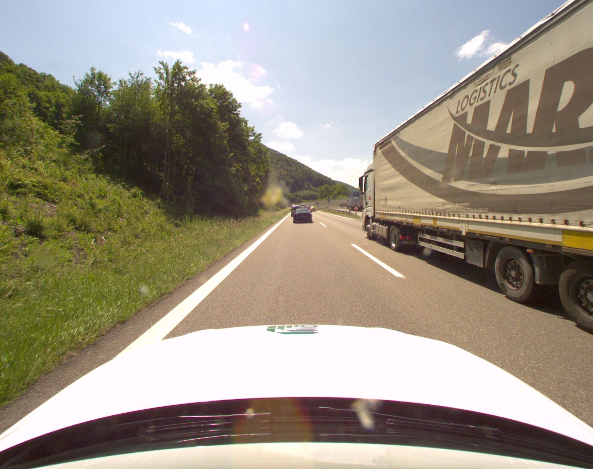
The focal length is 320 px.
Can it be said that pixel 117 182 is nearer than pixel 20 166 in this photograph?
No

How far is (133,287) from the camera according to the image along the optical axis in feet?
17.5

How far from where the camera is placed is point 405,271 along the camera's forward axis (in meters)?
7.59

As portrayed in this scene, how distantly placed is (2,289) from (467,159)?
879cm

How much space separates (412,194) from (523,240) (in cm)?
432

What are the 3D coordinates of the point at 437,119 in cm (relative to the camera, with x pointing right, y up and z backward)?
(327, 265, -725)

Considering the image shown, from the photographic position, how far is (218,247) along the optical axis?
1085 centimetres

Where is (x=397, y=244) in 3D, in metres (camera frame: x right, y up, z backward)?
(3.36, -0.30, -10.76)

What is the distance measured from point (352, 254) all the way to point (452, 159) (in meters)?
4.41

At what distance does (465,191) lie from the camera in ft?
20.6

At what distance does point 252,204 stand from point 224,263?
1338 inches

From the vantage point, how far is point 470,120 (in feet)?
19.5

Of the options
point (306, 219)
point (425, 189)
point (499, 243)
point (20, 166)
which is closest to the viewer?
point (499, 243)

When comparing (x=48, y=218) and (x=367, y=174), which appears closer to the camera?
(x=48, y=218)

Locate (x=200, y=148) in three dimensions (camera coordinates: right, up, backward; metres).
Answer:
(-7.76, 6.86, -24.83)

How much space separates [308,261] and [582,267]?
5947 millimetres

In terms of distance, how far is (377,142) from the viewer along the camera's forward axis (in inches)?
477

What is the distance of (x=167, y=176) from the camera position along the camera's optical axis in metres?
28.7

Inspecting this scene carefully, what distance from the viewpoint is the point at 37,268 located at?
669 cm

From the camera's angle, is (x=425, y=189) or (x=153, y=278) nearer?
(x=153, y=278)

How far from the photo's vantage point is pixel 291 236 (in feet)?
54.9

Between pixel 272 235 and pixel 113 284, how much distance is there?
39.9 feet

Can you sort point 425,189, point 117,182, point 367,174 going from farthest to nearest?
point 117,182 → point 367,174 → point 425,189
